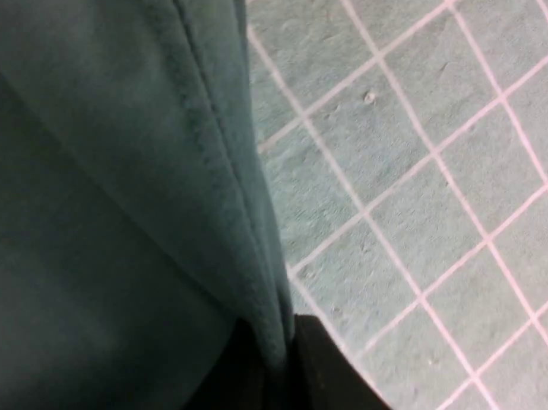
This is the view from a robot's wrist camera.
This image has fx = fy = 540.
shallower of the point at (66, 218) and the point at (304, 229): The point at (66, 218)
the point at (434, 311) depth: 238 mm
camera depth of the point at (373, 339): 230 mm
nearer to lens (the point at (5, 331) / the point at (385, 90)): The point at (5, 331)
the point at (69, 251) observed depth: 166 mm
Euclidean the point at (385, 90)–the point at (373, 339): 104 mm
